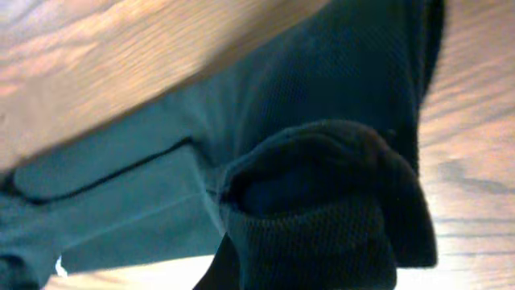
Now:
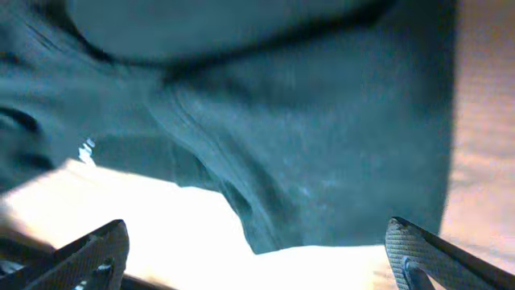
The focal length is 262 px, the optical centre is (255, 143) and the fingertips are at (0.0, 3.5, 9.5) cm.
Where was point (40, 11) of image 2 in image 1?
out of view
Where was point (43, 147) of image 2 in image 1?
[28, 274]
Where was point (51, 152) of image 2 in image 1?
[36, 276]
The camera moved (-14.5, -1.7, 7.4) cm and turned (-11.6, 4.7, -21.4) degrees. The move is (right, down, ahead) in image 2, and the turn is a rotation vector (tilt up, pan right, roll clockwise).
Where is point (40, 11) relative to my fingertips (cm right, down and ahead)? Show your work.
Match in image 1: out of view, so can't triangulate
Depth by eye ≈ 16.8 cm
Right of the camera ≈ -13.9 cm
Down from the camera ≈ -8.6 cm
Offset = (right, down, depth) - fingertips = (-13.9, -8.6, 16.8) - (0.0, 3.5, 9.5) = (-13.9, -12.1, 7.3) cm
If I closed now, would that point be between the fingertips? no
